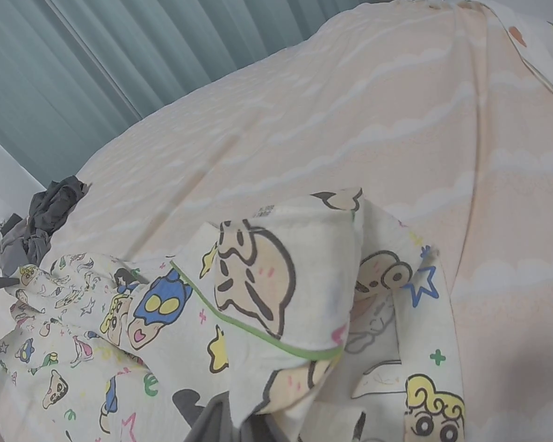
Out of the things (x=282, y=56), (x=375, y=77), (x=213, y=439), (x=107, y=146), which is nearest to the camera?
(x=213, y=439)

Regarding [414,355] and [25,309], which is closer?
[414,355]

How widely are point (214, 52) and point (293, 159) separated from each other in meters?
1.435

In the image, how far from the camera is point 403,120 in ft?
0.630

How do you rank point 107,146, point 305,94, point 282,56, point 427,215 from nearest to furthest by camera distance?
point 427,215, point 305,94, point 282,56, point 107,146

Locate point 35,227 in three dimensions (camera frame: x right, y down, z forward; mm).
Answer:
(-743, -18, 533)

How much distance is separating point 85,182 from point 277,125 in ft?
3.048

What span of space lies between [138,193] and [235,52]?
4.169 ft

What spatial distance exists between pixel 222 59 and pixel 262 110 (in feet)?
4.036

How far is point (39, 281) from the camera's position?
270 millimetres

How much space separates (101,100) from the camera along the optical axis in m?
1.390

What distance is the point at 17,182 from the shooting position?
1.645 m

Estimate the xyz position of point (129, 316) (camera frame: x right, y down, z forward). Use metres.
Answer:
(-0.097, 0.061, 0.132)

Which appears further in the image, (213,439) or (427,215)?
(427,215)

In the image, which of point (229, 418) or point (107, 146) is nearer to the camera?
point (229, 418)

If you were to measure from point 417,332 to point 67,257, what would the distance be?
47.0cm

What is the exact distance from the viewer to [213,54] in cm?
128.5

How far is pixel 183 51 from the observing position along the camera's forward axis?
1255mm

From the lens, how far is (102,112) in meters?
1.456

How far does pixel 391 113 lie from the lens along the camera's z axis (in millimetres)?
201

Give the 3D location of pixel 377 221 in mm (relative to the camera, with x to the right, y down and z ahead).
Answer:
(51, -1, 122)

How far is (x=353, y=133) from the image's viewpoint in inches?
8.47

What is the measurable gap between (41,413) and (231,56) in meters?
1.654
